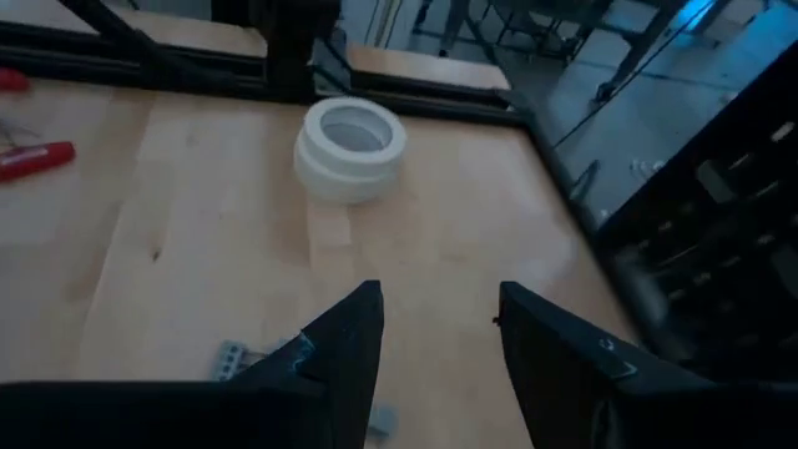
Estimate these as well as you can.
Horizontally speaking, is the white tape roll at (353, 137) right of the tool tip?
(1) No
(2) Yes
1
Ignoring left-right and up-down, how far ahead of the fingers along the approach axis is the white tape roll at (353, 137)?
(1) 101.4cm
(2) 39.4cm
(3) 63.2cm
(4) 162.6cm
2
